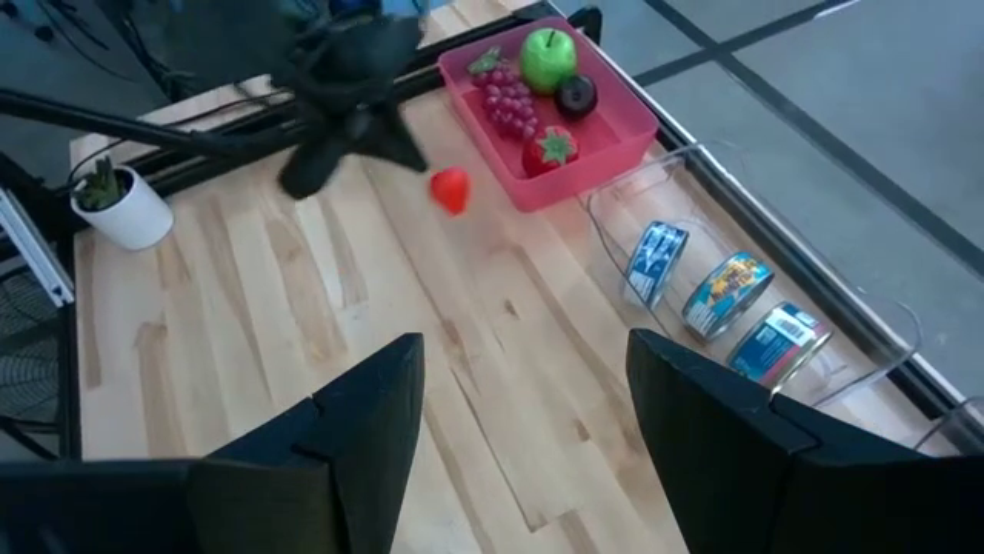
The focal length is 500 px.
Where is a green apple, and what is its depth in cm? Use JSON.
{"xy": [548, 56], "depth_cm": 64.3}
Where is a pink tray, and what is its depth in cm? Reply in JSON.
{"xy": [609, 130], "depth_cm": 64.8}
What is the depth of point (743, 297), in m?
0.428
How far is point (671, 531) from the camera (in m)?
0.414
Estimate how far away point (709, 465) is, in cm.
7.7
